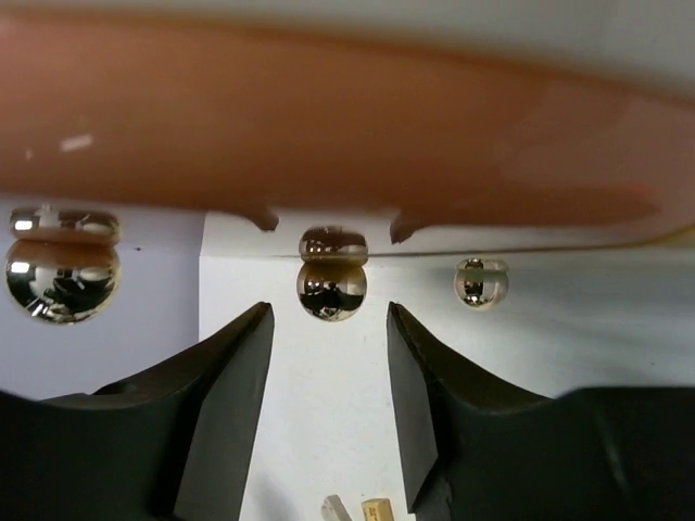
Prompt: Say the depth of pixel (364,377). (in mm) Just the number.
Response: 350

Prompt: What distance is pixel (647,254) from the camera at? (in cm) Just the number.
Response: 18.2

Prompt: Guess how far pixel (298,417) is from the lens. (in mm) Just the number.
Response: 445

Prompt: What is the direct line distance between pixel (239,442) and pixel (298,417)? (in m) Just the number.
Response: 0.359

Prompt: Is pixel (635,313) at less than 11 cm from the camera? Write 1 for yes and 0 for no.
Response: 0

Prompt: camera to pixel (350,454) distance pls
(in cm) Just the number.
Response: 36.6

